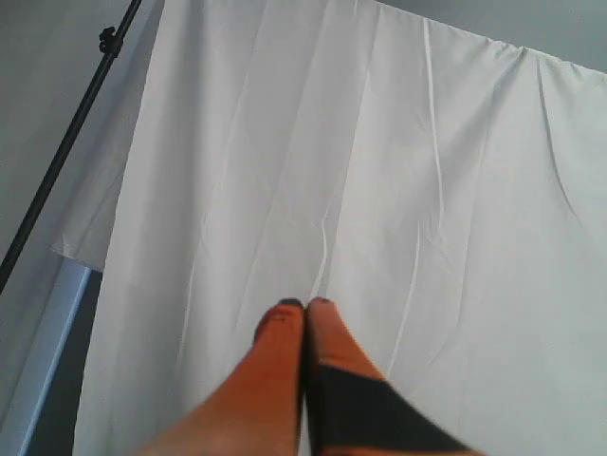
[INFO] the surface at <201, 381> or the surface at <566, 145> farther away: the surface at <566, 145>
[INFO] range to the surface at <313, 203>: 0.78 m
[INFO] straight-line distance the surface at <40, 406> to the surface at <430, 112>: 0.82 m
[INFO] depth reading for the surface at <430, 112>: 0.85 m
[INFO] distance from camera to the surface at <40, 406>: 0.76 m
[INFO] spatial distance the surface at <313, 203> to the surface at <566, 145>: 0.49 m
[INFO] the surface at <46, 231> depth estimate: 0.75 m
